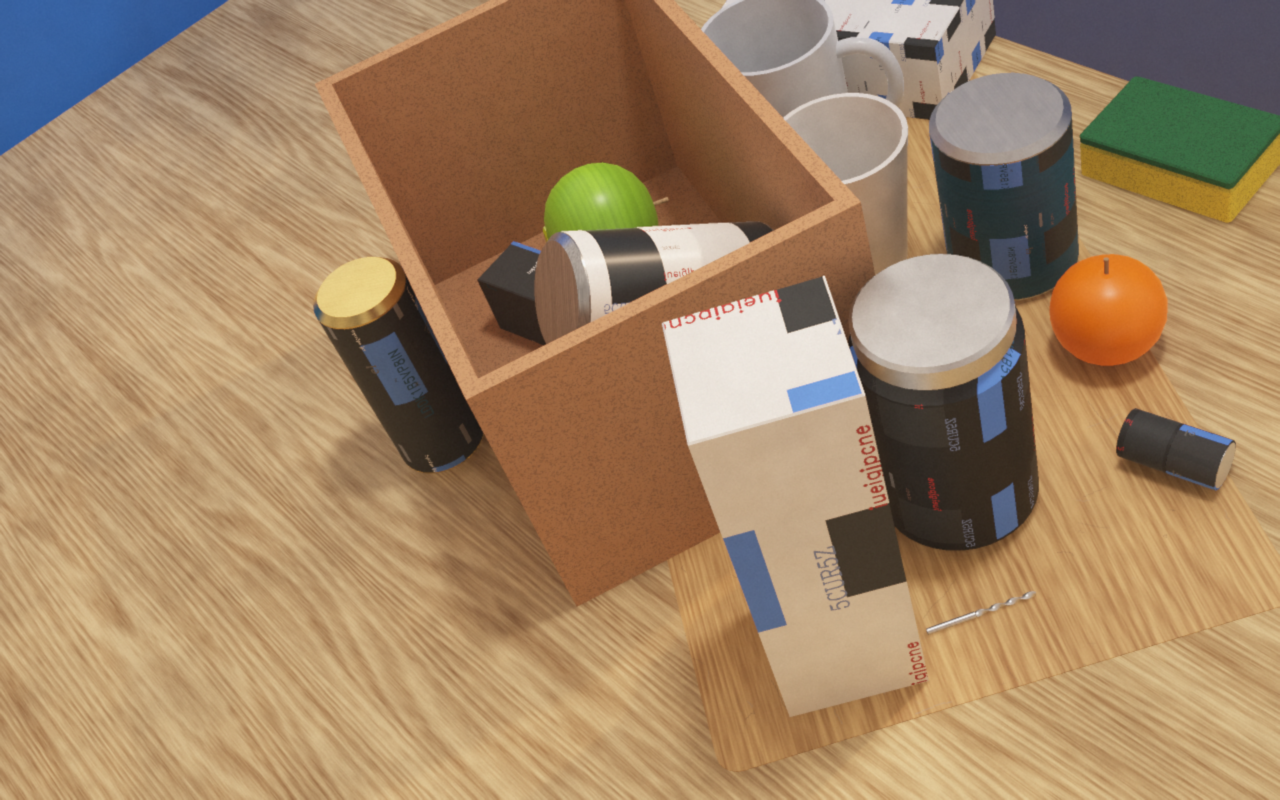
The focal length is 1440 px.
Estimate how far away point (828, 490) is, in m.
0.566
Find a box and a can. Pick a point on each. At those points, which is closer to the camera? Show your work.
Box: pixel (798, 492), depth ~ 56.5 cm
Can: pixel (1008, 178), depth ~ 75.0 cm
Compare the depths: 56.5 < 75.0
Closer to the camera: box
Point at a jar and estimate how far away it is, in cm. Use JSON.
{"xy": [947, 399], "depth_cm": 63.3}
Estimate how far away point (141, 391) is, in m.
0.974
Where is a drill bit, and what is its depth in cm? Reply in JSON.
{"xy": [977, 613], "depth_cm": 69.4}
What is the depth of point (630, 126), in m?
0.941
